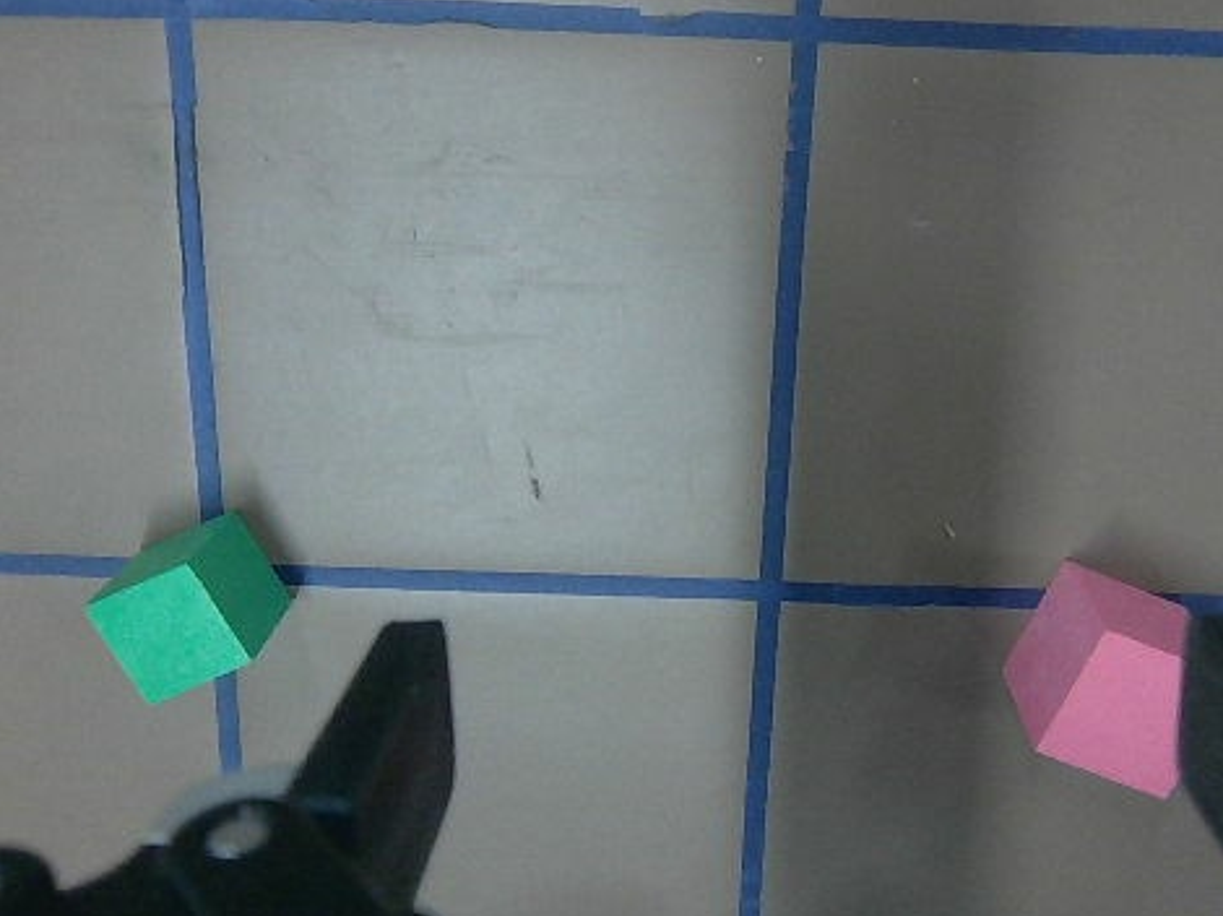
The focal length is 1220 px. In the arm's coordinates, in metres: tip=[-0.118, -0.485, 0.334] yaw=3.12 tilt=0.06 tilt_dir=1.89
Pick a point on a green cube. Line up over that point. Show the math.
Green cube: at (193, 607)
Where the gripper would land: (756, 223)
Error right in the image ≈ -0.224 m
Error up in the image ≈ -0.140 m
Image right, in the arm's axes = (cos(yaw), sin(yaw)) = (cos(3.12), sin(3.12)) = (-1.000, 0.022)
Image up, in the arm's axes = (-sin(yaw), cos(yaw)) = (-0.022, -1.000)
Move = error right * image right + error up * image up = -0.224 * (-1.000, 0.022) + (-0.140) * (-0.022, -1.000) = (0.227, 0.135) m
New position = tip + move = (-0.118, -0.485) + (0.227, 0.135) = (0.109, -0.350) m
Distance to move = sqrt(0.227^2 + 0.135^2) = 0.264 m
Lined up before moving (within 0.02 m)? 0.264 >= 0.02, so no
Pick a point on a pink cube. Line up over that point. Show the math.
Pink cube: at (1096, 667)
Where the gripper would land: (756, 223)
Error right in the image ≈ 0.128 m
Error up in the image ≈ -0.166 m
Image right, in the arm's axes = (cos(yaw), sin(yaw)) = (cos(3.12), sin(3.12)) = (-1.000, 0.022)
Image up, in the arm's axes = (-sin(yaw), cos(yaw)) = (-0.022, -1.000)
Move = error right * image right + error up * image up = 0.128 * (-1.000, 0.022) + (-0.166) * (-0.022, -1.000) = (-0.124, 0.169) m
New position = tip + move = (-0.118, -0.485) + (-0.124, 0.169) = (-0.242, -0.316) m
Distance to move = sqrt((-0.124)^2 + 0.169^2) = 0.210 m
Lined up before moving (within 0.02 m)? 0.210 >= 0.02, so no
